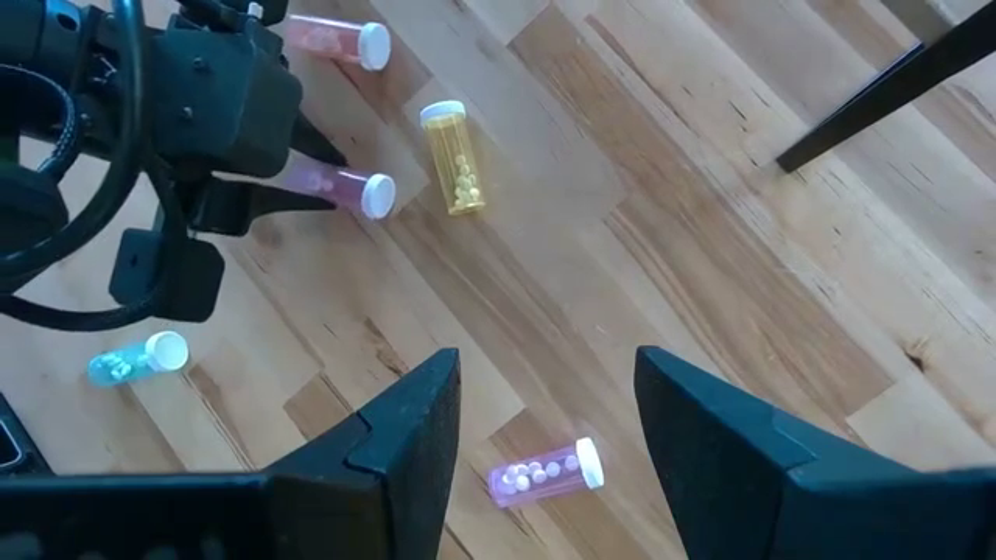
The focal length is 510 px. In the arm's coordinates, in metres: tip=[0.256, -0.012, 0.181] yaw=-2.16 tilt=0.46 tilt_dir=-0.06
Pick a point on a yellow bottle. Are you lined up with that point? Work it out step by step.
Yellow bottle: pixel (452, 156)
Going straight down, the gripper lands at: (605, 321)
Offset right in the picture ≈ -0.091 m
Offset up in the picture ≈ 0.099 m
Picture right, in the arm's axes = (cos(yaw), sin(yaw)) = (cos(-2.16), sin(-2.16)) = (-0.556, -0.831)
Picture up, in the arm's axes = (-sin(yaw), cos(yaw)) = (0.831, -0.556)
Move = offset right × picture right + offset up × picture up = -0.091 × (-0.556, -0.831) + 0.099 × (0.831, -0.556) = (0.133, 0.021) m
New position = tip + move = (0.256, -0.012) + (0.133, 0.021) = (0.389, 0.009) m
Length of the move = √(0.133² + 0.021²) = 0.135 m
Lined up (within 0.02 m)? 0.135 ≥ 0.02, so no
